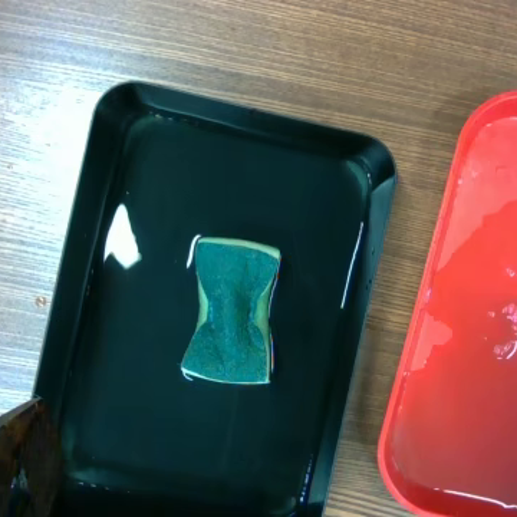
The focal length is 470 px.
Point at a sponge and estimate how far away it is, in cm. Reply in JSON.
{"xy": [231, 312], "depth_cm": 29.5}
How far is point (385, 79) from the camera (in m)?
0.329
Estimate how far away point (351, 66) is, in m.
0.328
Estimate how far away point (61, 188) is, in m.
0.317
